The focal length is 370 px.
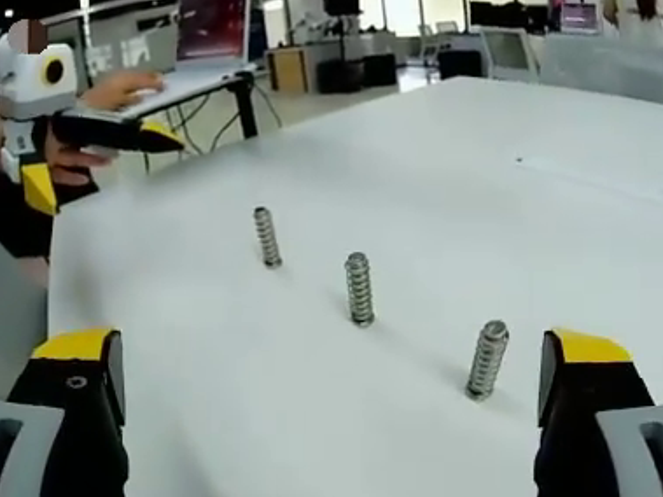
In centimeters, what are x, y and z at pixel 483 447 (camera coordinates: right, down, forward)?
(8.1, 11.2, 17.0)

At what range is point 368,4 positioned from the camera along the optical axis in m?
4.835

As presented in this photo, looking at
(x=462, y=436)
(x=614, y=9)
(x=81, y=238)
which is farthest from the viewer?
(x=614, y=9)

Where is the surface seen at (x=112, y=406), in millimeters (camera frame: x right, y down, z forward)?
(-57, 46, 81)

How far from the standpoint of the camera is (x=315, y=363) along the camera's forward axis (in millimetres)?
242

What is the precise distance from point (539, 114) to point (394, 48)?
516.6cm

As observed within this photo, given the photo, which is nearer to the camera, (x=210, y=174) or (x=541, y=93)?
(x=210, y=174)

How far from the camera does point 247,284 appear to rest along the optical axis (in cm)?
32.3

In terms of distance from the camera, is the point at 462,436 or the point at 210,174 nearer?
the point at 462,436

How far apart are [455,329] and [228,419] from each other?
6.31 inches

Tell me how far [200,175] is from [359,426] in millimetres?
503

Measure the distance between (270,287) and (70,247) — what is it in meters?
0.305

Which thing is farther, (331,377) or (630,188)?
(630,188)

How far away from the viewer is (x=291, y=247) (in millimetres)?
368

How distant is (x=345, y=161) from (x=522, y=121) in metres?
0.373

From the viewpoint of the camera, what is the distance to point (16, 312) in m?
0.257

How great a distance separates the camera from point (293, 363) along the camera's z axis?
0.244 metres

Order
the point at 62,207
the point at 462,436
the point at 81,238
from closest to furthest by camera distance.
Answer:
the point at 462,436 < the point at 81,238 < the point at 62,207

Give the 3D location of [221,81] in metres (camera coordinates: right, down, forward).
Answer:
(-0.178, -0.263, 0.532)

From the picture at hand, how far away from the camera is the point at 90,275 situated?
350mm

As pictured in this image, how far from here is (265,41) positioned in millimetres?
4830

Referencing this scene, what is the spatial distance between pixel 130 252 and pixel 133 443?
0.257 meters

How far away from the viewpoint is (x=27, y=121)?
229 millimetres
